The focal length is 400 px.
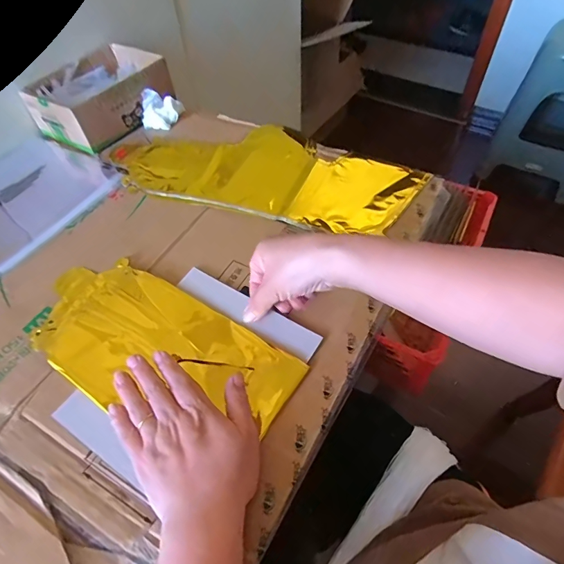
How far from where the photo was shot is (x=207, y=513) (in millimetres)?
265

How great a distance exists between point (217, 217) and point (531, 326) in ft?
1.126

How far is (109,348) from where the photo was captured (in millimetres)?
381

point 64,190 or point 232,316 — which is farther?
point 64,190

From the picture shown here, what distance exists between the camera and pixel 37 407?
13.97 inches

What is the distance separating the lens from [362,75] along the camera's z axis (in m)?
1.859

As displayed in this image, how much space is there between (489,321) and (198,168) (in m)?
0.418

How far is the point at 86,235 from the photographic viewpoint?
484 millimetres

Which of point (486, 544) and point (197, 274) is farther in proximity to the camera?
point (197, 274)

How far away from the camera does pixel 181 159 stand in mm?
560

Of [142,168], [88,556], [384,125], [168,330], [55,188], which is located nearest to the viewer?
[88,556]

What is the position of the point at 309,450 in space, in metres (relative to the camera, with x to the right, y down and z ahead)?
(0.023, 0.141, 0.331)

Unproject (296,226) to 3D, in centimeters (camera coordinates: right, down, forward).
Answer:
(1.8, -6.6, 47.5)

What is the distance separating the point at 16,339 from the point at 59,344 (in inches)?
2.02

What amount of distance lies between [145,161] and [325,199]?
263 mm

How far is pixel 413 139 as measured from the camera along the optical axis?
1.985 meters

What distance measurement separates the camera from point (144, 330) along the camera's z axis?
1.287ft

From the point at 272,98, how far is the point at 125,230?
130.1cm

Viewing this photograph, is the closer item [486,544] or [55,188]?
[486,544]

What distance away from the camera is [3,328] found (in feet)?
1.343

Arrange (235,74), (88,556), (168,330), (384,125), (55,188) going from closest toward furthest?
(88,556) → (168,330) → (55,188) → (235,74) → (384,125)

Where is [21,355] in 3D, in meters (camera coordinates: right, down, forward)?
(-0.254, 0.072, 0.387)

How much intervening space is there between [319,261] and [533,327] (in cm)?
16.0
